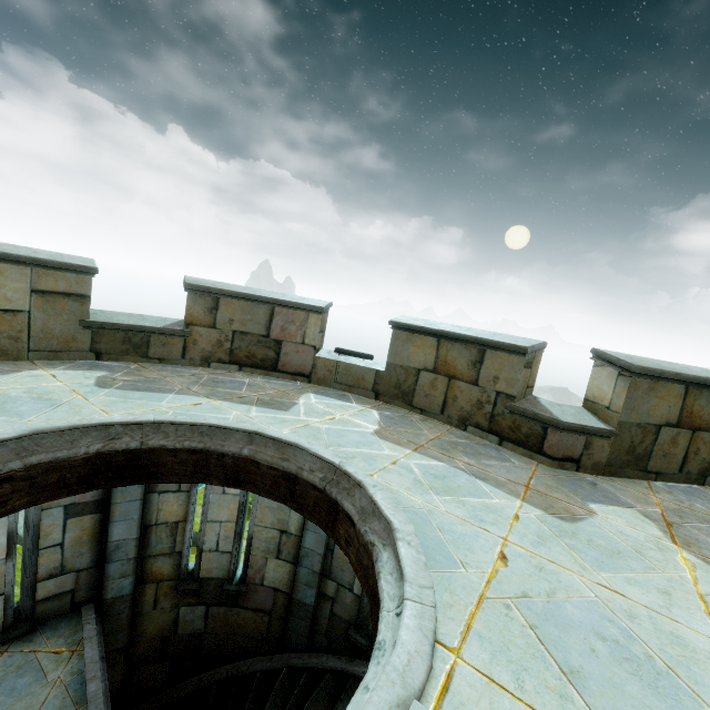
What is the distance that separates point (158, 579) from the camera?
6781mm

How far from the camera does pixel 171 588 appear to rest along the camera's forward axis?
6910mm

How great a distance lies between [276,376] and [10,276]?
3885 millimetres

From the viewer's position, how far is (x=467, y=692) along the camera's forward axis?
5.10ft

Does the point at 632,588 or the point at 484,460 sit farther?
the point at 484,460

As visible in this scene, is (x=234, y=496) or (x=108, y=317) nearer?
(x=108, y=317)

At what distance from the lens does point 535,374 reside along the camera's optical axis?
5.13 meters

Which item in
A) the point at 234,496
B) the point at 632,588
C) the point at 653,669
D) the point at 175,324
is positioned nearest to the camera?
the point at 653,669

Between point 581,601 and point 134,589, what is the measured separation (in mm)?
7536

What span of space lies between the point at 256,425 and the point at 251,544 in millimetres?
4209

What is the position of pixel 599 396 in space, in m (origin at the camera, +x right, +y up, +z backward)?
(3.25, -0.55, -4.72)

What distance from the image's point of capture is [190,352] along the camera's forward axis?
20.4 feet

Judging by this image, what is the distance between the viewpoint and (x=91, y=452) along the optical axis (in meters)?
3.26

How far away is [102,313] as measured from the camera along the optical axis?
5750 millimetres

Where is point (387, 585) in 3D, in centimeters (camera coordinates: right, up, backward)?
(21, -145, -223)

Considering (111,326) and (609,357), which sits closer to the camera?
(609,357)

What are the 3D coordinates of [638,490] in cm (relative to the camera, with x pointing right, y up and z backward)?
(340, -163, -425)

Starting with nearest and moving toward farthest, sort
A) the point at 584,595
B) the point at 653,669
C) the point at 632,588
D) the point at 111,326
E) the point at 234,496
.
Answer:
the point at 653,669 → the point at 584,595 → the point at 632,588 → the point at 111,326 → the point at 234,496

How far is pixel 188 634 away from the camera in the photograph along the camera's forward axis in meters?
7.18

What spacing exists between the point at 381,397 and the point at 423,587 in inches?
166

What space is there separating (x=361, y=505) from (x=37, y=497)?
9.15 feet

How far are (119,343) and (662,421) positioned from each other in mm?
7859

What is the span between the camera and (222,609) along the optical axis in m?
7.24
